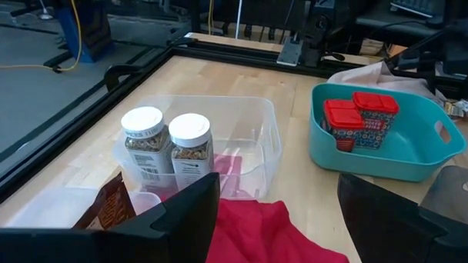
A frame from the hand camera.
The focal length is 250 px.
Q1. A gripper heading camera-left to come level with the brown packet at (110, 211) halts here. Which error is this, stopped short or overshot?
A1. stopped short

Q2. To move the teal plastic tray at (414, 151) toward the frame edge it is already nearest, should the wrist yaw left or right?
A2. left

